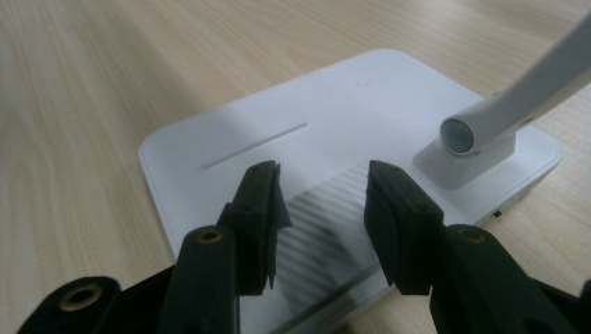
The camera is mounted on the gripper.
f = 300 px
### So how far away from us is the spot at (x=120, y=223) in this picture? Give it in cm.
13.6 cm

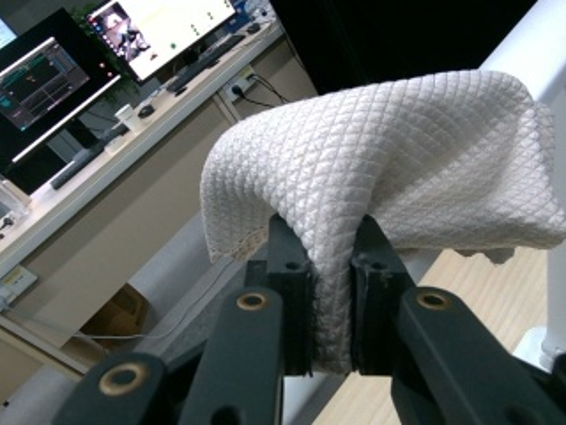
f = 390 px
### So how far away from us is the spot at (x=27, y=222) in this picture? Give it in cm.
143.0 cm

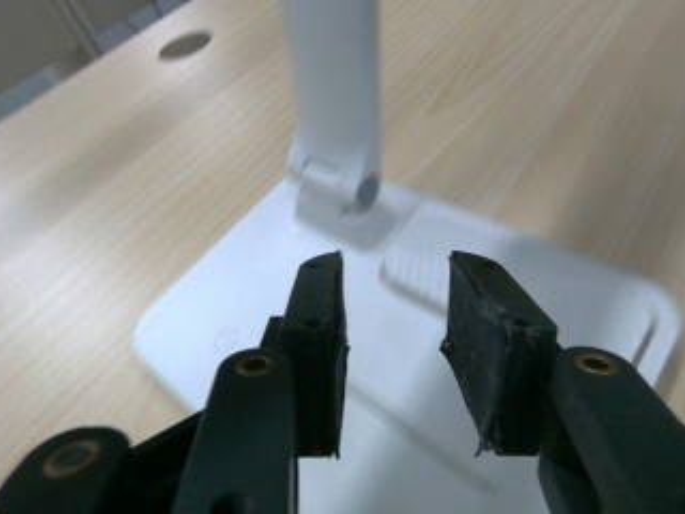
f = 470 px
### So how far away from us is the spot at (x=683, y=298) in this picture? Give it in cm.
15.9 cm

